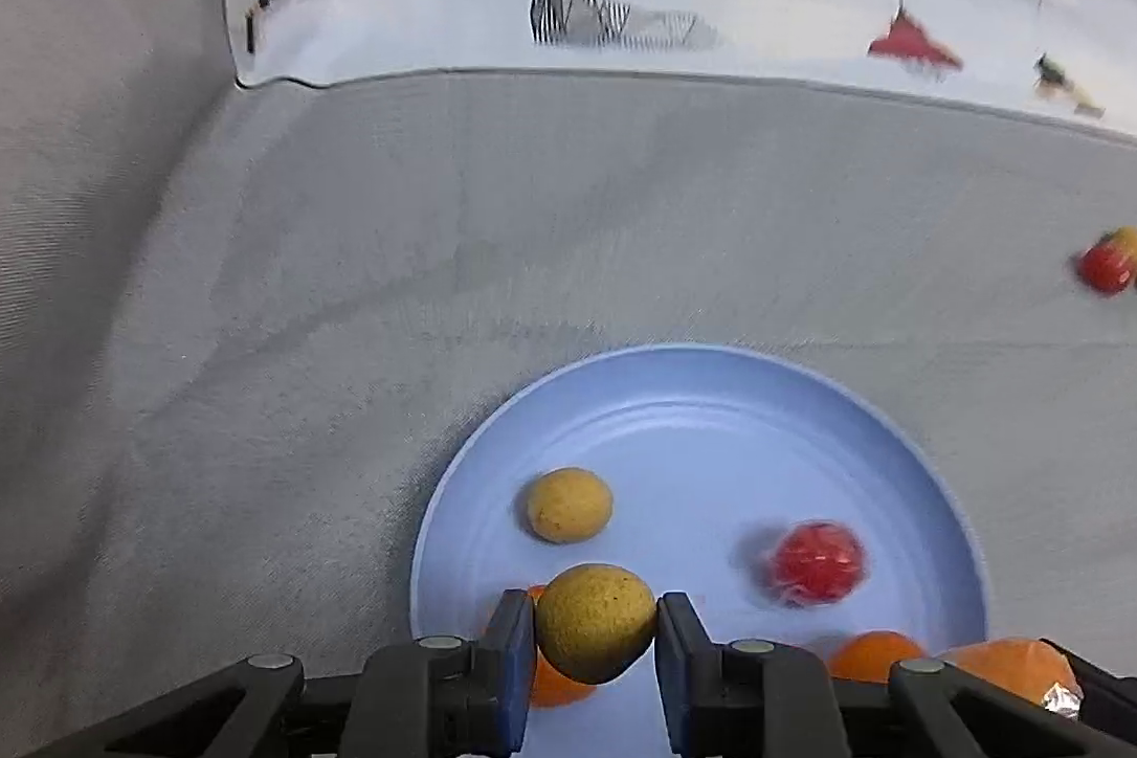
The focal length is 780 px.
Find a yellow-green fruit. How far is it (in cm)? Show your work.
Location: (596, 612)
Opposite edges: (550, 663), (637, 577)
Size in pixels = √((637 − 550)² + (663 − 577)²) = 122 px
Actual size ≈ 2.2 cm
Depth = focal length × actual size / size in pixels = 780 × 2.2 / 122 = 14.1 cm
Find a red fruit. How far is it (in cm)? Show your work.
Location: (817, 561)
Opposite edges: (818, 521), (818, 604)
Size in pixels = 604 − 521 = 83 px
Actual size ≈ 2.8 cm
Depth = focal length × actual size / size in pixels = 780 × 2.8 / 83 = 26.3 cm
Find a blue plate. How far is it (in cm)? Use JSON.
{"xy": [717, 447], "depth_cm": 28.8}
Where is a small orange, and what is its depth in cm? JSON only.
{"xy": [869, 655], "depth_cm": 22.9}
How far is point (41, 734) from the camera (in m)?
0.18
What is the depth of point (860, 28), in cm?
48.7
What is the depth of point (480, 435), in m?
0.26
